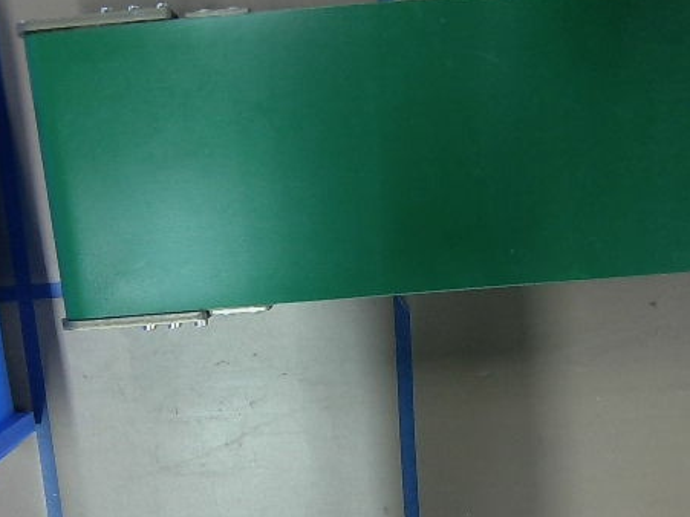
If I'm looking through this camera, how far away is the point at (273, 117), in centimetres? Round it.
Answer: 37 cm
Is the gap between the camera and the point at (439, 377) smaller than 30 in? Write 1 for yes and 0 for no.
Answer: 1
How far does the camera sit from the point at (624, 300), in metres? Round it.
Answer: 0.45 m
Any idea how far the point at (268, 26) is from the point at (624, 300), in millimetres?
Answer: 272 mm
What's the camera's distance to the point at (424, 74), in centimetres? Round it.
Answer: 37 cm
